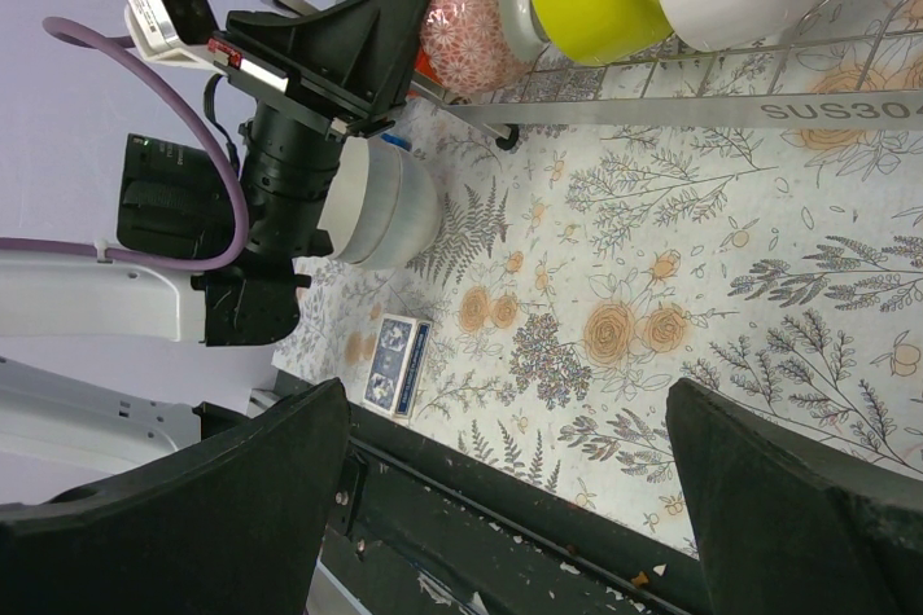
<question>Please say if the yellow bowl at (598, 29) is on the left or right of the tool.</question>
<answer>To line up with the yellow bowl at (598, 29), the gripper must shift right.</answer>
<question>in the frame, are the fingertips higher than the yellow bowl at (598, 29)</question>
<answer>No.</answer>
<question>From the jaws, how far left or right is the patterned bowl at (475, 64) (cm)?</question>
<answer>The horizontal offset in the image from the tool tip to the patterned bowl at (475, 64) is 1.9cm left.</answer>
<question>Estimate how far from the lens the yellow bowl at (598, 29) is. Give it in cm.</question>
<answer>The yellow bowl at (598, 29) has a depth from the camera of 27.0cm.</answer>
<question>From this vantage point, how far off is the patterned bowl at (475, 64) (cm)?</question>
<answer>In this image, the depth of the patterned bowl at (475, 64) is roughly 31.8cm.</answer>
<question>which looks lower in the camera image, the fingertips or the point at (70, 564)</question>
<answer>In the camera image, the point at (70, 564) appears lower than the fingertips.</answer>
